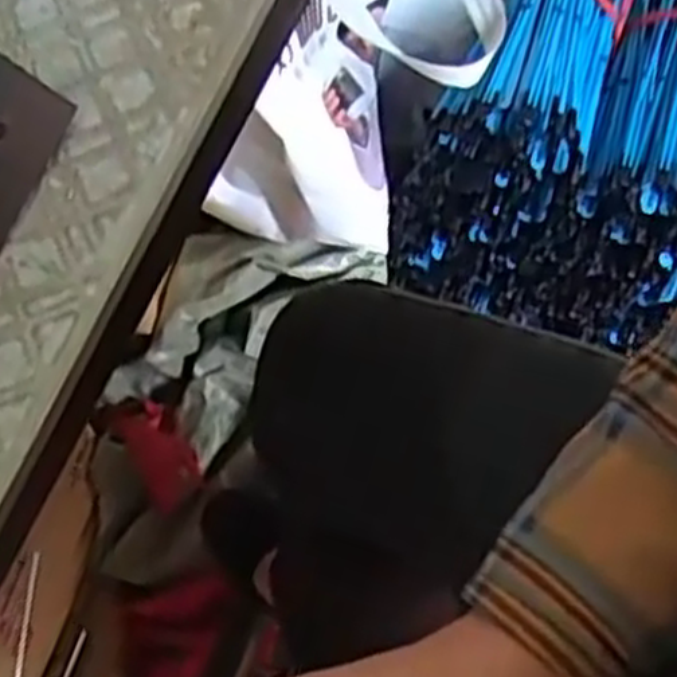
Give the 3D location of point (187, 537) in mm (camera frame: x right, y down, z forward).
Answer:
(-139, 183, 970)

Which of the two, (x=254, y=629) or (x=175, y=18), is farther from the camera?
(x=254, y=629)

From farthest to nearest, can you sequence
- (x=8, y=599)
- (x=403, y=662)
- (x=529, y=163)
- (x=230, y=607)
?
(x=230, y=607), (x=8, y=599), (x=529, y=163), (x=403, y=662)

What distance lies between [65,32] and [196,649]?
29.26 inches

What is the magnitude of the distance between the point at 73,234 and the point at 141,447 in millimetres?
680

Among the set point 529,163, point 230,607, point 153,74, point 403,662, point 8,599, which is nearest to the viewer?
point 403,662

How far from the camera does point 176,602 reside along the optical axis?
1.00 m

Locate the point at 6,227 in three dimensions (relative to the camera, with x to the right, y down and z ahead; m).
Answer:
(-0.110, -0.037, 0.343)

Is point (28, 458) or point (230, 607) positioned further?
point (230, 607)

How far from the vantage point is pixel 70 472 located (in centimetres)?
98.7

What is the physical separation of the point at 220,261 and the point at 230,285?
0.04 m

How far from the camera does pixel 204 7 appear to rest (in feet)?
1.23

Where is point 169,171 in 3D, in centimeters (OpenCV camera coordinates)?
(-5.6, -5.6, 34.8)

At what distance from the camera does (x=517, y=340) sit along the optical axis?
1.739ft

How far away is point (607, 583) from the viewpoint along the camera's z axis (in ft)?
1.00

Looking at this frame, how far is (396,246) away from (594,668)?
67.6cm

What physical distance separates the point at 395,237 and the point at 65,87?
602 millimetres

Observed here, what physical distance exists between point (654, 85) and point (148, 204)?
57.8cm

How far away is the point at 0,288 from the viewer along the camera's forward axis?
0.33 m

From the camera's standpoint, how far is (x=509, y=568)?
0.32 m

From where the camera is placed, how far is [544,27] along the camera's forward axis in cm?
79.5

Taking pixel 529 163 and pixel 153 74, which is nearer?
pixel 153 74

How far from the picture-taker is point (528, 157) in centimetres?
78.4
